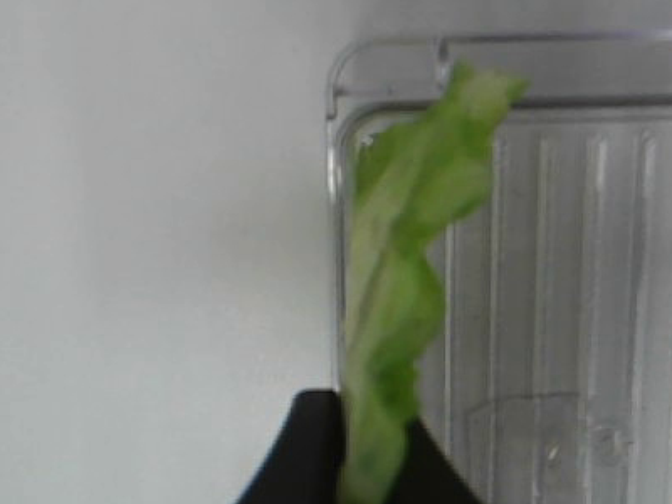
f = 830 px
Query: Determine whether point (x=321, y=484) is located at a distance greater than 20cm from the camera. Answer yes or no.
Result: No
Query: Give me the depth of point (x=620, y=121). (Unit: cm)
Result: 19cm
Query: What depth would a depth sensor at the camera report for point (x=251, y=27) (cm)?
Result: 19cm
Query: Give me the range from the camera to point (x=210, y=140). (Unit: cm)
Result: 20cm
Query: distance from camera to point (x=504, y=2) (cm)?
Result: 19cm
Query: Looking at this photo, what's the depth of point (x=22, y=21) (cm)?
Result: 19cm
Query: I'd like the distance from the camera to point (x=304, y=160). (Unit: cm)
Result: 20cm
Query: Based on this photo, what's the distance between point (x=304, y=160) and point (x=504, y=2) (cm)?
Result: 6cm
